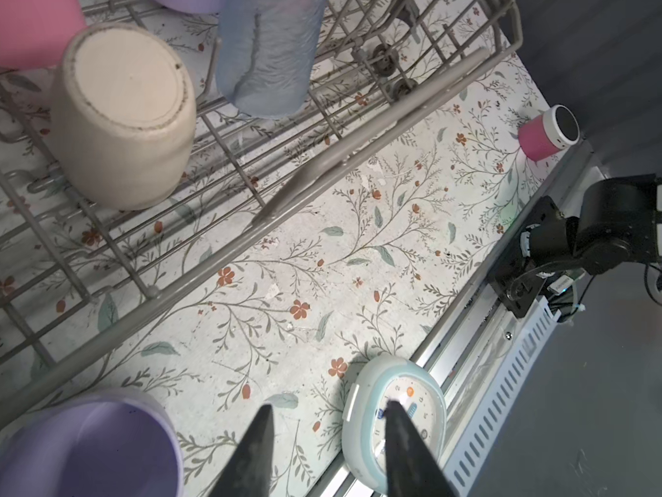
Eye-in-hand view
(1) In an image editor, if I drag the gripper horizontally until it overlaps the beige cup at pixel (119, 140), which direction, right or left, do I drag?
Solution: Left.
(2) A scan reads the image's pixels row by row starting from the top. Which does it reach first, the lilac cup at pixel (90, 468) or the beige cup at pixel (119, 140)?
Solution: The beige cup.
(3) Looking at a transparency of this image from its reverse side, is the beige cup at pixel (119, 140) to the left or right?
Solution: Right.
